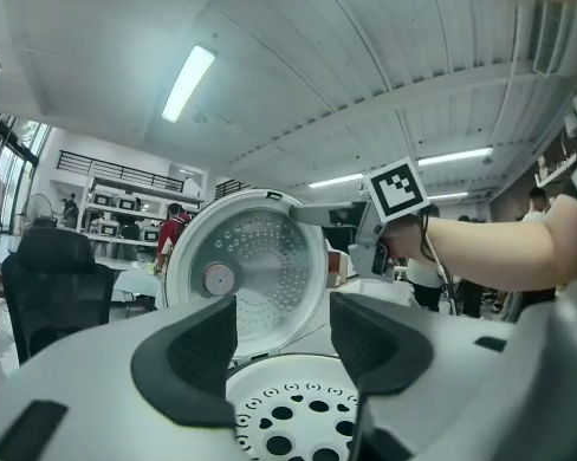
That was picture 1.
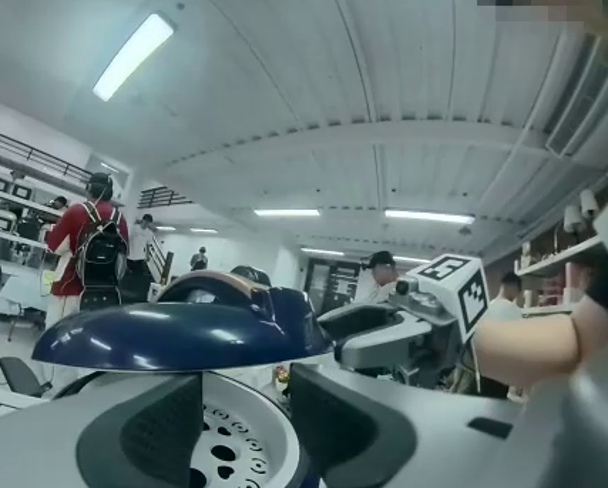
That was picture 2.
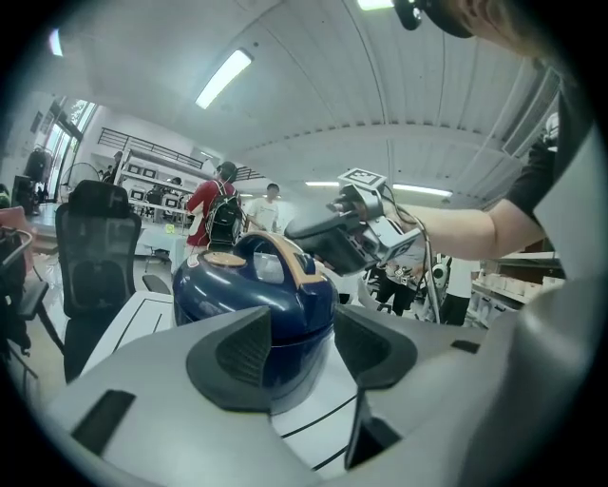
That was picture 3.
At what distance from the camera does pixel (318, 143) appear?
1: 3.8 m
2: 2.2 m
2

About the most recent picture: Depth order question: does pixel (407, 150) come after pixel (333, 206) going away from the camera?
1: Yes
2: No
1

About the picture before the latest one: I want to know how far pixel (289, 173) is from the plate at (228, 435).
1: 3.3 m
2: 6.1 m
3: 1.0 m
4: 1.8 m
1

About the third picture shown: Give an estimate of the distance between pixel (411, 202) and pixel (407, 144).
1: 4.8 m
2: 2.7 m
2

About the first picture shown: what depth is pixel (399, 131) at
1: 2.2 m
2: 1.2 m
1

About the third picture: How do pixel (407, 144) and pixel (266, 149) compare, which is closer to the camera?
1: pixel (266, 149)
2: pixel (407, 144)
2

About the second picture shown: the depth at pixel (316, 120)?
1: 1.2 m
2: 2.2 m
2

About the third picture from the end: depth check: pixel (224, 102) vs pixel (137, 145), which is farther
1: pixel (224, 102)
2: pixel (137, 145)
2

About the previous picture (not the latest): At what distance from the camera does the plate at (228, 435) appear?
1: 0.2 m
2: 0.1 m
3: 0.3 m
1

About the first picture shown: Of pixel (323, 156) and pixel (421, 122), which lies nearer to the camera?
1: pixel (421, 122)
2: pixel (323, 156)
1

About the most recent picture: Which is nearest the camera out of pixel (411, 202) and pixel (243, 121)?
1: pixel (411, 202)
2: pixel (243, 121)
2

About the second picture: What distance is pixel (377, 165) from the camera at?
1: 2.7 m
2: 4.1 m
1

